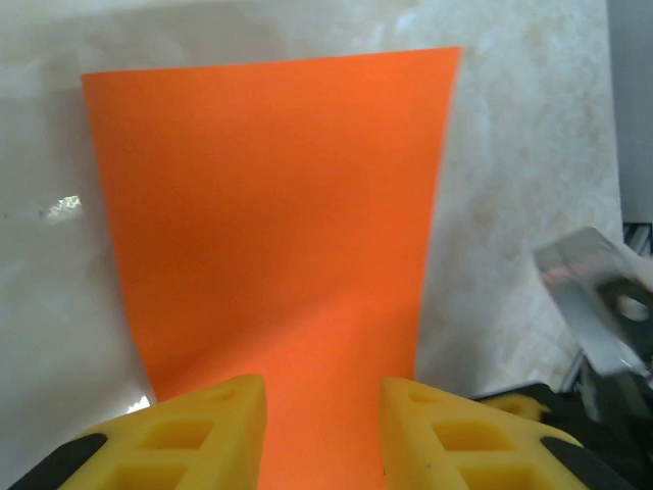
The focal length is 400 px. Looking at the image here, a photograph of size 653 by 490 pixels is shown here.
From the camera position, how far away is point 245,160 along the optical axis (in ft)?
0.383

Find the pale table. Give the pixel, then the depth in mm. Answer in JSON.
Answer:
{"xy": [531, 184], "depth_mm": 257}

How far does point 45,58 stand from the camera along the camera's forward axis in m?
0.088

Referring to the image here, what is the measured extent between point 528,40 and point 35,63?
0.860 feet

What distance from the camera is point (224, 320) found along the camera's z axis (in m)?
0.118

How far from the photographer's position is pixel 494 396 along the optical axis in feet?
0.515

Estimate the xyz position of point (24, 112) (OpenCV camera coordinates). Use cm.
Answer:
(-6.4, -2.9, 8.6)

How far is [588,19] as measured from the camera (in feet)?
1.032

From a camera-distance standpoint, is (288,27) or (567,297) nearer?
(567,297)

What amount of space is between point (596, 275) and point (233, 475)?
0.098 metres

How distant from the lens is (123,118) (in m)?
0.097

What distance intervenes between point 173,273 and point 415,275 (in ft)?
0.355

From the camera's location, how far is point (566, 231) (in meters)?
0.305

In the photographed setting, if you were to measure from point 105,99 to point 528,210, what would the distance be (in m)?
0.246

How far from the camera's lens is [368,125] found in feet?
0.494

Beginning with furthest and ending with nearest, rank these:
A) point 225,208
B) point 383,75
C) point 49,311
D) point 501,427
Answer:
point 383,75, point 225,208, point 49,311, point 501,427

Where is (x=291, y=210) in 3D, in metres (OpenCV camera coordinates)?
(-0.009, -0.012, 0.129)

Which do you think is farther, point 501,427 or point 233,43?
point 233,43
